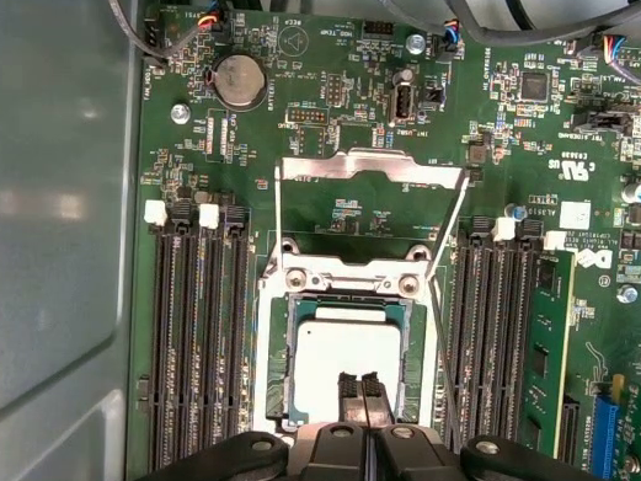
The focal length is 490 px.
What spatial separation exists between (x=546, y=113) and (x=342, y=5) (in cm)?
10.1

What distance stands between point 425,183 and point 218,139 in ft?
0.292

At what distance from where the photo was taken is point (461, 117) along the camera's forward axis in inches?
8.06

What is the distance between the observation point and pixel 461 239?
205mm

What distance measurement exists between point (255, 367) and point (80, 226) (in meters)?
0.090

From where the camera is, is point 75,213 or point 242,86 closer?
point 75,213

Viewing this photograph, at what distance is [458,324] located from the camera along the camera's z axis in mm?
205

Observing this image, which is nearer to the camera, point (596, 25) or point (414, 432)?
point (414, 432)

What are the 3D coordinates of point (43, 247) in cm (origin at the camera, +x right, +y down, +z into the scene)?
(-8.1, 0.2, 14.3)

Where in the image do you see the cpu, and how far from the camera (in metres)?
[343, 356], 0.202 metres

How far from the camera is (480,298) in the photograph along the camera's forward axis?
0.205 m

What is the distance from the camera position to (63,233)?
154 mm

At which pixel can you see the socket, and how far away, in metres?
[292, 352], 0.207 metres

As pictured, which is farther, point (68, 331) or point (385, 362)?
point (385, 362)

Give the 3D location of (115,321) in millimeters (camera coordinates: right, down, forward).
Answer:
(-82, 32, 198)

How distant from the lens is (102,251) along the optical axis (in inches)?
7.25

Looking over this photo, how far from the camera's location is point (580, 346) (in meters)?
0.213

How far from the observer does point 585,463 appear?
21.7 cm

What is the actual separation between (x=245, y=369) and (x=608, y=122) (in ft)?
0.608
